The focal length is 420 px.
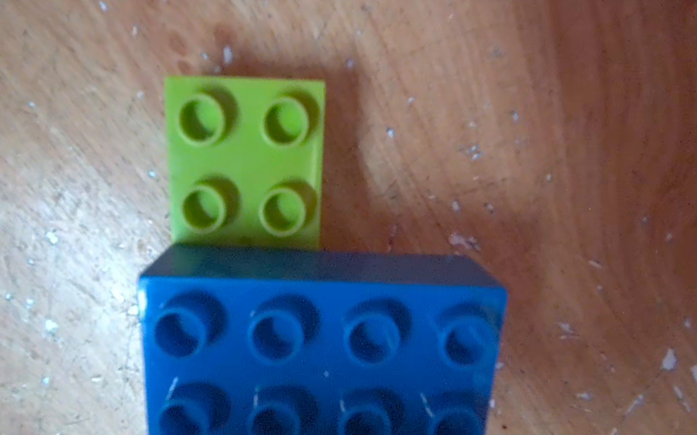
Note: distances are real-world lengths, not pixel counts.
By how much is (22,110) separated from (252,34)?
2.23 inches

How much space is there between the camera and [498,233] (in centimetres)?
11.4

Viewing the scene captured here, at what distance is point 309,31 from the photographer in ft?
0.327

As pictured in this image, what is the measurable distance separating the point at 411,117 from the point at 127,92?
6.7cm

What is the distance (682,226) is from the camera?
119mm

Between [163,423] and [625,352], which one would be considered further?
[625,352]

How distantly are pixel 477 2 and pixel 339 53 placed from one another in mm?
33

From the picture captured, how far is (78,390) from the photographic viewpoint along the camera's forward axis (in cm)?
10.8

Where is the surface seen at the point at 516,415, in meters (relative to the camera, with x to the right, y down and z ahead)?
(0.048, 0.054, 0.124)

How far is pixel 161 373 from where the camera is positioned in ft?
0.229

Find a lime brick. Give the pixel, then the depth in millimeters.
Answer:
(247, 163), 83 millimeters

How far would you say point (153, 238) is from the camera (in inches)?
4.07

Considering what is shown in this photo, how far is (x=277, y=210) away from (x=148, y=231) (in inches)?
1.60

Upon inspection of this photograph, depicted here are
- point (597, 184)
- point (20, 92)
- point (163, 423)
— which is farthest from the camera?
point (597, 184)

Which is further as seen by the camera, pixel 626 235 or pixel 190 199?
pixel 626 235

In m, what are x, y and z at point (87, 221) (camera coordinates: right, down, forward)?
(-0.066, 0.001, 0.101)

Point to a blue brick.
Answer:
[323,357]

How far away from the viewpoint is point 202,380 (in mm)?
70

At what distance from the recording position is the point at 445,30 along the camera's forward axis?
0.103 m
